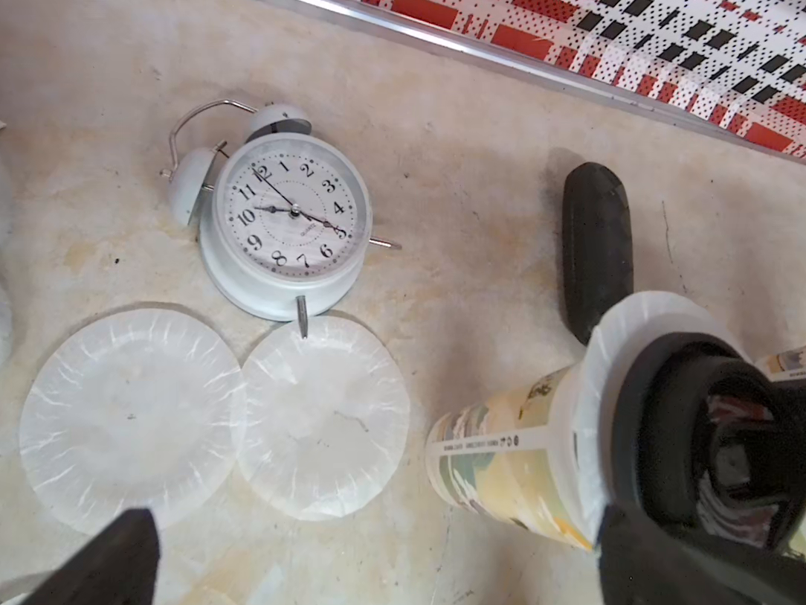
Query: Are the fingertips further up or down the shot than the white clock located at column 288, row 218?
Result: Down
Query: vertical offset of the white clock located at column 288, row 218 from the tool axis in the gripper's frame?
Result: Down 4.3 centimeters
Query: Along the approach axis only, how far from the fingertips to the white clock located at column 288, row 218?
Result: 23.7 centimeters
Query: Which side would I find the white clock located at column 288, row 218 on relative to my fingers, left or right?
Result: Left
